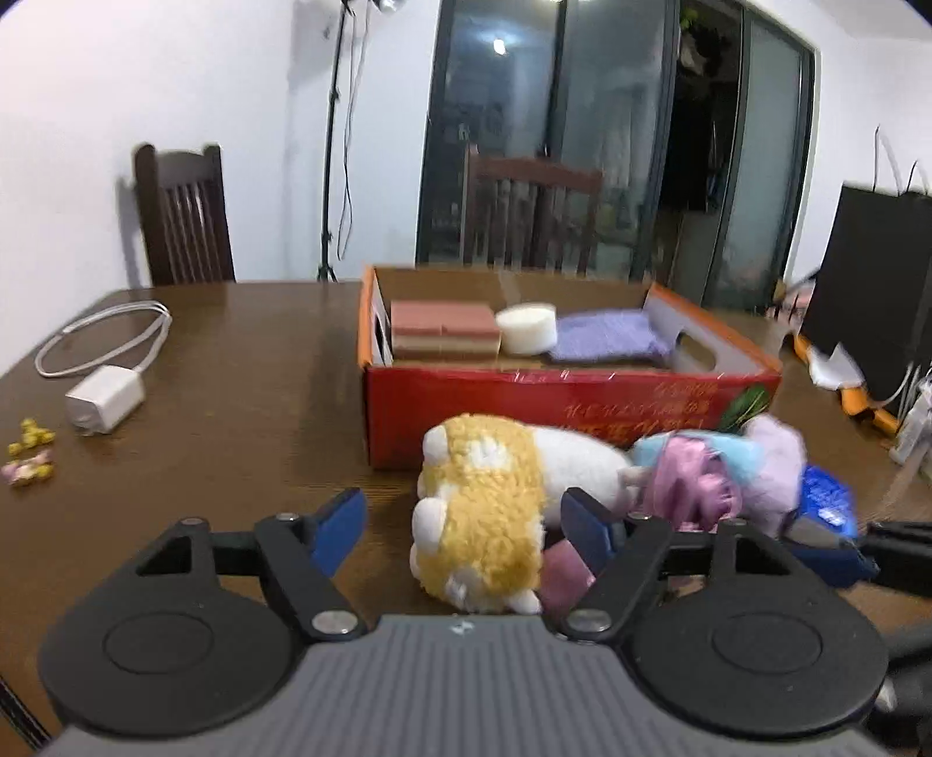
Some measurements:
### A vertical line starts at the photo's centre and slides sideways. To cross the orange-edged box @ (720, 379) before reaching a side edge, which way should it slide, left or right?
right

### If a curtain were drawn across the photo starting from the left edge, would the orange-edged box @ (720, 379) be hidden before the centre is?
no

